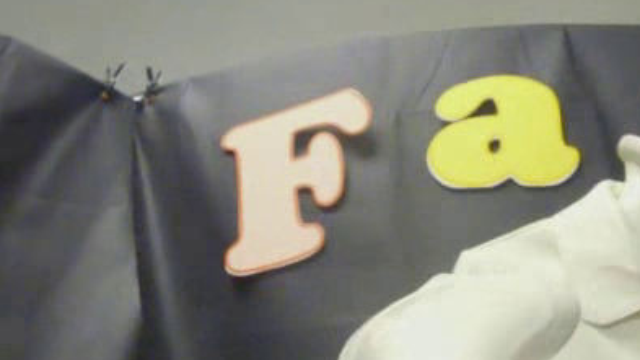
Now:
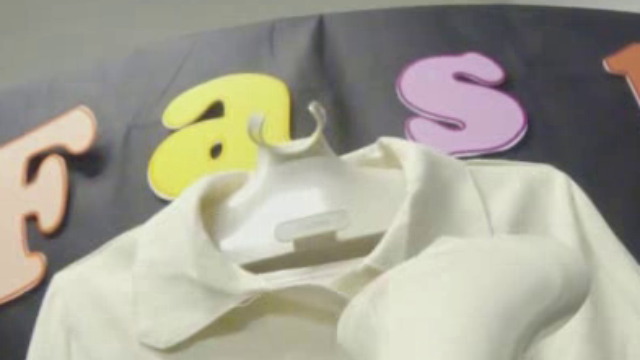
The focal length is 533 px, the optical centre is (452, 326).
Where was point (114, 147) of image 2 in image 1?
[385, 131]
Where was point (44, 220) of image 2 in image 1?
[320, 194]
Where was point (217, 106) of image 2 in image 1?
[489, 104]
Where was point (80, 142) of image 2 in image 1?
[354, 123]
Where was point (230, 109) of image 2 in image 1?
[503, 109]
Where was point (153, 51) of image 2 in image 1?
[405, 43]
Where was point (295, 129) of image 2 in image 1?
[565, 134]
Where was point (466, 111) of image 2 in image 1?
out of view
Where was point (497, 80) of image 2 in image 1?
out of view
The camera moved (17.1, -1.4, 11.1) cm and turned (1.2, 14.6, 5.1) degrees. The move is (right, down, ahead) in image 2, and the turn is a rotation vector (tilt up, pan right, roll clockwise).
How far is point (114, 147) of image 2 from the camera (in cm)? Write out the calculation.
Same point in image 1: (385, 131)
Lens distortion: too large to triangulate
Depth by eye: about 65.1 cm
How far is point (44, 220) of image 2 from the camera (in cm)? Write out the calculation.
Same point in image 1: (320, 194)
Lens distortion: too large to triangulate
Depth by eye: about 59.6 cm
